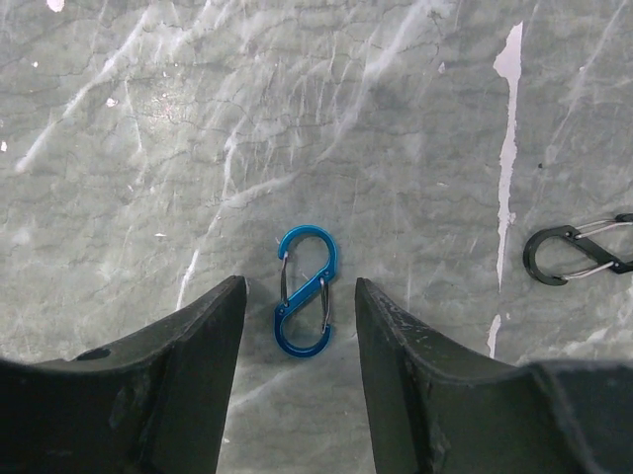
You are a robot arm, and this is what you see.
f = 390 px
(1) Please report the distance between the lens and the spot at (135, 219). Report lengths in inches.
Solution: 6.0
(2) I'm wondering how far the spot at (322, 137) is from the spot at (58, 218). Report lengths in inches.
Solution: 4.3
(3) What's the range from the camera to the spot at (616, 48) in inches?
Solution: 5.8
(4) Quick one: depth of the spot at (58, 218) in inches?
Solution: 6.0
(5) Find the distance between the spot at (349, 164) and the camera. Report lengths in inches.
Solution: 5.9
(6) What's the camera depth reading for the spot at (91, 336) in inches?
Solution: 6.2
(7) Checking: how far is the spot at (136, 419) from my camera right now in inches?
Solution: 2.5
